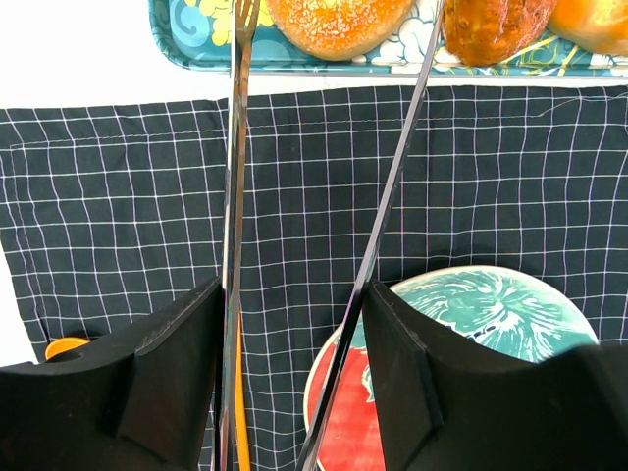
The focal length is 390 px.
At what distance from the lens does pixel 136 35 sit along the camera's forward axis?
22.5 cm

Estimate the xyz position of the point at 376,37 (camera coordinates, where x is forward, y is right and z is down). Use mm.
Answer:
(206, 36, -110)

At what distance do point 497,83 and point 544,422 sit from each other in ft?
0.820

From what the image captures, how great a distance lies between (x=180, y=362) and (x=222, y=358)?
0.136 ft

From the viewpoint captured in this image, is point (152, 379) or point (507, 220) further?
point (507, 220)

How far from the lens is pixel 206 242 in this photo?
26.1 centimetres

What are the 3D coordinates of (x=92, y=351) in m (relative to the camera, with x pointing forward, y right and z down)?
(0.080, -0.046, 0.023)

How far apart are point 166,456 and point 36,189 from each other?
230mm

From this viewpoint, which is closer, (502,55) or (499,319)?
(502,55)

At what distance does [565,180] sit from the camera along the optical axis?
0.255 m

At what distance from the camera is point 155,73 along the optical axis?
231 millimetres

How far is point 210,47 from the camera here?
0.744 ft

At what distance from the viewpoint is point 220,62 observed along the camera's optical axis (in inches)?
9.00

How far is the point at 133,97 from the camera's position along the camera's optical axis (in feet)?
0.770

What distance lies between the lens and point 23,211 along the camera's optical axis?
25.1 centimetres

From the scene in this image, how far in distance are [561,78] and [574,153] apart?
1.91 inches

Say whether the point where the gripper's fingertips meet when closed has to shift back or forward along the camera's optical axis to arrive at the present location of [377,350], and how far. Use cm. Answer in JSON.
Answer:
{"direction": "back", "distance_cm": 3.2}

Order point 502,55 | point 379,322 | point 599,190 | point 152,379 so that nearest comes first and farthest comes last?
point 152,379 < point 379,322 < point 502,55 < point 599,190

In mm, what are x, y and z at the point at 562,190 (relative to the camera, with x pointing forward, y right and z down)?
(256, 171, -34)

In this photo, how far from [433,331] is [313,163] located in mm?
175

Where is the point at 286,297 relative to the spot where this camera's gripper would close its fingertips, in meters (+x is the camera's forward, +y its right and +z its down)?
(0.123, -0.012, 0.023)

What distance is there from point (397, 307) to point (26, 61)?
262 mm

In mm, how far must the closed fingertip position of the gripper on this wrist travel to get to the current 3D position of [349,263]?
122

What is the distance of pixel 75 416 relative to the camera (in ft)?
0.183

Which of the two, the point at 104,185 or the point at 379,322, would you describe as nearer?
the point at 379,322

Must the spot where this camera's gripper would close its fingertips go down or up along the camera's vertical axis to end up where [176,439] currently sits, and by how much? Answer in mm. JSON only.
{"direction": "down", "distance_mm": 33}

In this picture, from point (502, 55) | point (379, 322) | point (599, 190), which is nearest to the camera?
point (379, 322)
